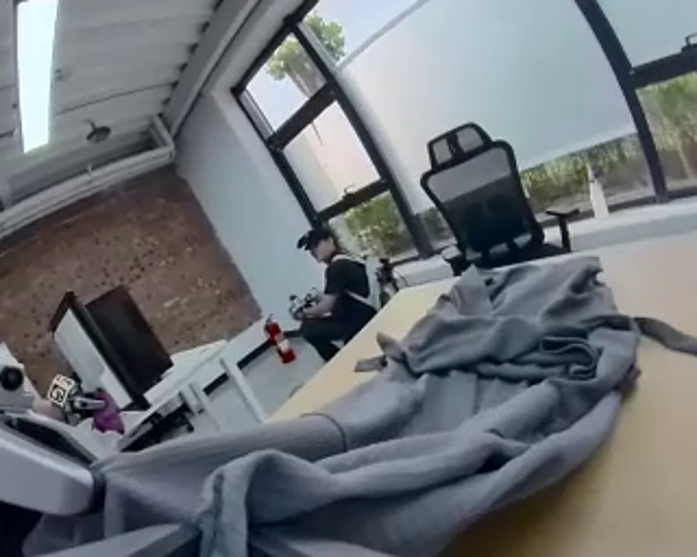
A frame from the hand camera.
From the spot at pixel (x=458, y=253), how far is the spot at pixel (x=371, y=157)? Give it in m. 1.33
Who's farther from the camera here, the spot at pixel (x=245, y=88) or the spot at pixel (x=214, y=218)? spot at pixel (x=214, y=218)
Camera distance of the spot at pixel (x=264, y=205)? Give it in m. 3.12
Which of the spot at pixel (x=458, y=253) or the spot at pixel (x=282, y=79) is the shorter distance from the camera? spot at pixel (x=458, y=253)
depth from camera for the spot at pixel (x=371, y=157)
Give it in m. 2.65
